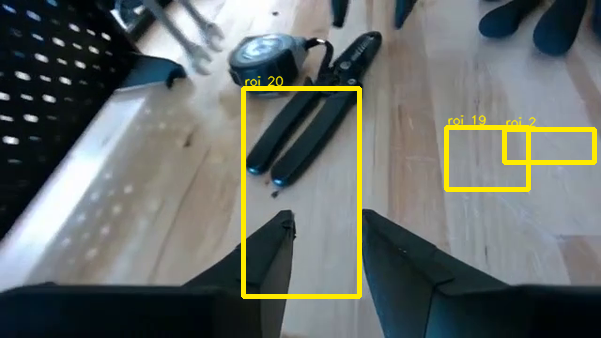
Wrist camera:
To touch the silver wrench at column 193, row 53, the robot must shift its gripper 0.147 metres left, 0.066 metres up and 0.309 metres forward.
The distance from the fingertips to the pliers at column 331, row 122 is 0.116 metres.
